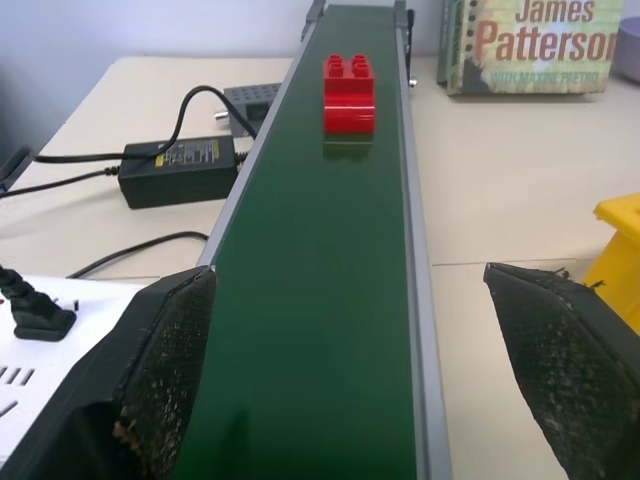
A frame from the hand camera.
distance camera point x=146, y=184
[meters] 0.303 m.
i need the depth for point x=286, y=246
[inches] 6.8 in.
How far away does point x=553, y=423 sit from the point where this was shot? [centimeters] 7.4 cm.
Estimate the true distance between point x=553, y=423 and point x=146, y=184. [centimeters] 30.0 cm.
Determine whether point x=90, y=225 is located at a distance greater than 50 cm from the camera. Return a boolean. False
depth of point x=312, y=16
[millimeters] 449 mm.
